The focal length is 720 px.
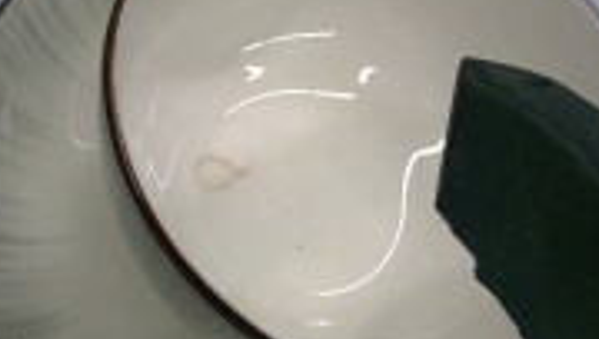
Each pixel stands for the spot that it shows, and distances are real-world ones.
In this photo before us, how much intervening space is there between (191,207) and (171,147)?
0.02m

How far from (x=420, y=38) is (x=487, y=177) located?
3.72 inches

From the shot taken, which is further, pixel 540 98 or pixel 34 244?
pixel 34 244

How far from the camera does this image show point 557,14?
17.7cm

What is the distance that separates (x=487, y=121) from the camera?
4.07 inches

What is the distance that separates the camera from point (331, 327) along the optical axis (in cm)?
19.5

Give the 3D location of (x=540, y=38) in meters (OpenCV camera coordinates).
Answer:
(0.055, -0.031, 0.179)

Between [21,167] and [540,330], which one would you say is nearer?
[540,330]

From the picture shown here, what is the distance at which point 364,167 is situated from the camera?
217mm

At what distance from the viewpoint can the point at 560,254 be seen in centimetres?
9.2

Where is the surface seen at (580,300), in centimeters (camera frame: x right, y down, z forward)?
(3.1, 1.5, 9.0)

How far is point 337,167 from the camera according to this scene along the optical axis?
215mm

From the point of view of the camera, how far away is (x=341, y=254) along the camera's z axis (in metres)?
0.20

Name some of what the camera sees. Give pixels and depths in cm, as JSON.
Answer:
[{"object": "bowl", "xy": [334, 124], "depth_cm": 21.8}]

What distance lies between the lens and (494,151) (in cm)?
10.3

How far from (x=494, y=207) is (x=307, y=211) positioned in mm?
107

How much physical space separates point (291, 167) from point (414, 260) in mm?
43

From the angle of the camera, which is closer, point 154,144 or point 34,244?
point 34,244
